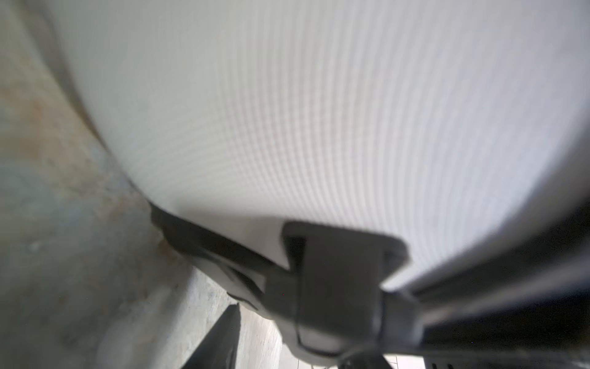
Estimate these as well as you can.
Please compare the spot at pixel (150, 294) and the spot at pixel (78, 168) and say which is nearer to the camera.
spot at pixel (78, 168)

The spot at pixel (213, 314) farther than the spot at pixel (100, 308) by in centimeters?
7.0

What's the camera's distance to the spot at pixel (261, 354) in centimeters?
27.3

How far is it from the spot at pixel (150, 294) over to the spot at pixel (100, 308) in centimeters?
1.9

